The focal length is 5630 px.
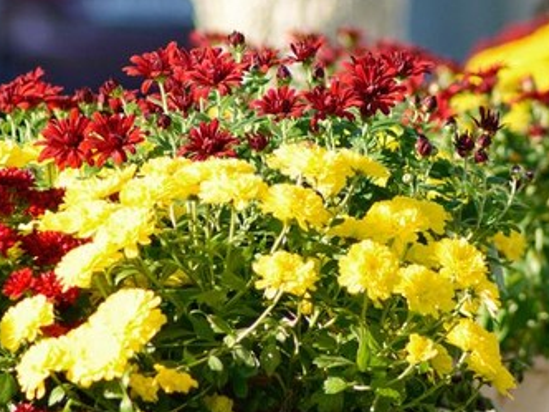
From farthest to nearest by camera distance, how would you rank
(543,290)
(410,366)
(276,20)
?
(276,20) → (543,290) → (410,366)

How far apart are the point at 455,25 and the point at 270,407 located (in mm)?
6160

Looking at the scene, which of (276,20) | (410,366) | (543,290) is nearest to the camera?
(410,366)

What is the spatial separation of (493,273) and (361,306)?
3.36 feet

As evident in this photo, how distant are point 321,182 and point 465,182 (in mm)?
529

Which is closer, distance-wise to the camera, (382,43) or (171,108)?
(171,108)

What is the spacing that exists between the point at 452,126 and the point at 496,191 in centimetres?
24

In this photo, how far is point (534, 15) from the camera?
36.7 ft

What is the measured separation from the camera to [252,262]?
191 inches

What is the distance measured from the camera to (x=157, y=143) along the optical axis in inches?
211

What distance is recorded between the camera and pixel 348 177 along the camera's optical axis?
16.8 ft

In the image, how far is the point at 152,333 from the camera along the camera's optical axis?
459cm

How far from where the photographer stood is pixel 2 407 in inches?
187

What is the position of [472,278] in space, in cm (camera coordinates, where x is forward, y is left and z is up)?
(496, -17, -6)

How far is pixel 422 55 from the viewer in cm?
653

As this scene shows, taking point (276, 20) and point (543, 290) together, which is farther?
point (276, 20)

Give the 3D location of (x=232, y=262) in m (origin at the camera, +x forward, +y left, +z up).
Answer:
(4.83, 0.04, -0.05)

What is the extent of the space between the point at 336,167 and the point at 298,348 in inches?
10.3

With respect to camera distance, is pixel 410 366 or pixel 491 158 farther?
pixel 491 158

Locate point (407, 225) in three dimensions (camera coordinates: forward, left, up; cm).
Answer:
(496, -12, -2)

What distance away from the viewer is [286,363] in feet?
15.9

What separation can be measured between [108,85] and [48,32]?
2437 cm

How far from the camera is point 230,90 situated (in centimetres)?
551
